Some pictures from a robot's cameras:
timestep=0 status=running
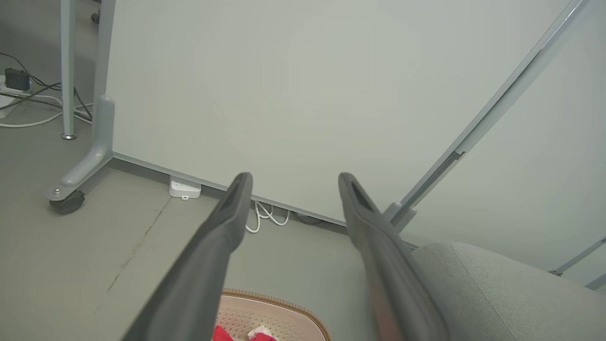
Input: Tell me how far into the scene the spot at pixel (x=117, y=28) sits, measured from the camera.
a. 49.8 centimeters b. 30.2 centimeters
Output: a
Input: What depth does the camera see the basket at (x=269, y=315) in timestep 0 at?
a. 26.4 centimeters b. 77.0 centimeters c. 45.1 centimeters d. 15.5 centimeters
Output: c
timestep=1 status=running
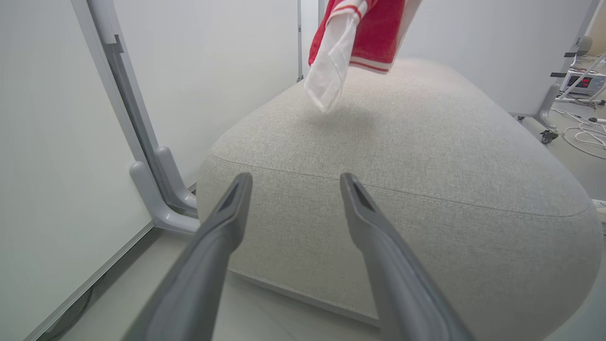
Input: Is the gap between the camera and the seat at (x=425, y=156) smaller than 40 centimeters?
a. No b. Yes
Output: b
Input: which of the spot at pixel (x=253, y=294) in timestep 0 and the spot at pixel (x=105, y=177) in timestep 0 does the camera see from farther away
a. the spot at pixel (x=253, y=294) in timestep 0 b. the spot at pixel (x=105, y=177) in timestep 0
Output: b
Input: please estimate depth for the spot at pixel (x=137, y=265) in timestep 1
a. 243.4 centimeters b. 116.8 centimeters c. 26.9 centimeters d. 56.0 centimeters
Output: d
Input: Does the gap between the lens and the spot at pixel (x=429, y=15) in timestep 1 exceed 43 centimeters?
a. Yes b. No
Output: a
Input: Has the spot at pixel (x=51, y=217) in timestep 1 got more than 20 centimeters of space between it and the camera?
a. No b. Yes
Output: b
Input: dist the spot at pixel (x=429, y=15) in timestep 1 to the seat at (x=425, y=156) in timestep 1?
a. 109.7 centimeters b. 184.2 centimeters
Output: a
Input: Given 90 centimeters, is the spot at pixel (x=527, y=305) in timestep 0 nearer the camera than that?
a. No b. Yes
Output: b
